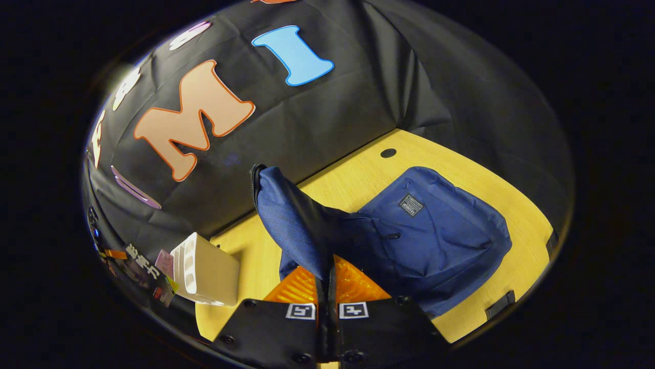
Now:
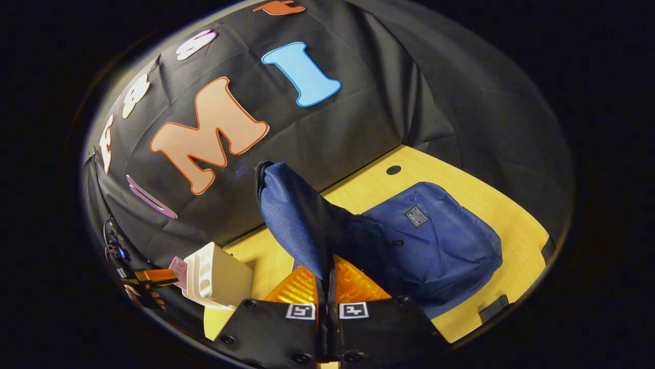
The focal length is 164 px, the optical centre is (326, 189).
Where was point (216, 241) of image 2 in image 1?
[201, 231]
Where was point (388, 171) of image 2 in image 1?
[382, 154]
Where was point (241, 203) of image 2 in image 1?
[225, 190]
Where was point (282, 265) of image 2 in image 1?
[269, 256]
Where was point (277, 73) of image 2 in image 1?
[267, 54]
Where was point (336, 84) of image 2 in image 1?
[329, 64]
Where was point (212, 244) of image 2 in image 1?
[195, 234]
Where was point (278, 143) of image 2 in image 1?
[264, 124]
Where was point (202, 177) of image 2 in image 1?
[184, 162]
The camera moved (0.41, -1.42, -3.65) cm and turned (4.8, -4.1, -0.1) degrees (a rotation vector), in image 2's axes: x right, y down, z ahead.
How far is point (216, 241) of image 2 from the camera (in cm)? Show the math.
Match in image 1: (201, 231)
Lens distortion: too large to triangulate
Depth ≈ 60.0 cm
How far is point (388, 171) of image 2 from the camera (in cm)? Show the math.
Match in image 1: (382, 154)
Lens distortion: too large to triangulate
Depth ≈ 52.1 cm
